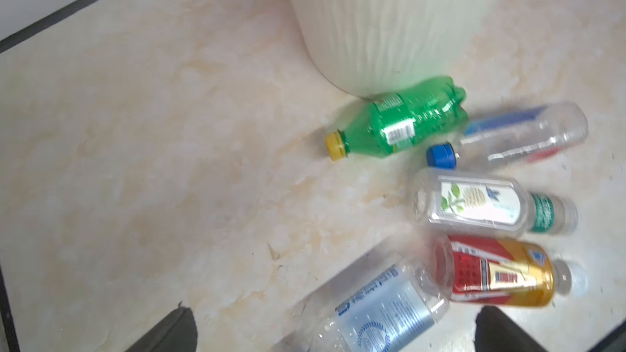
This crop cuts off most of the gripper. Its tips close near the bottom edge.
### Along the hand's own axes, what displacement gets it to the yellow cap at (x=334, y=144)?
0.7 centimetres right, 5.0 centimetres down, 23.8 centimetres forward

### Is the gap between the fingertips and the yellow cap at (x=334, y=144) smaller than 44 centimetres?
yes

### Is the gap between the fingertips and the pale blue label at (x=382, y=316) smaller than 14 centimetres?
no

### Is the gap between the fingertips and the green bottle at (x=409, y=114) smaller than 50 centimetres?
yes

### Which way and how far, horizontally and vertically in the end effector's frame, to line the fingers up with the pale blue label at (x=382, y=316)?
4.8 centimetres right, 15.5 centimetres down

